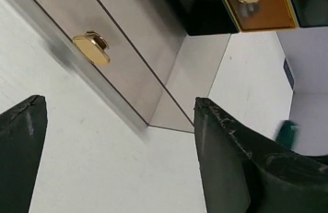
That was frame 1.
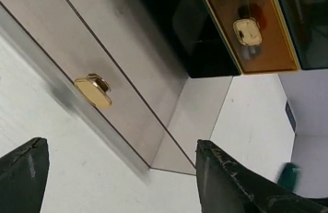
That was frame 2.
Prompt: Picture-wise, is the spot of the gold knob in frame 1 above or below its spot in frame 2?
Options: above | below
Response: above

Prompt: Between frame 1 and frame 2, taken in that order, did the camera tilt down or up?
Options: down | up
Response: up

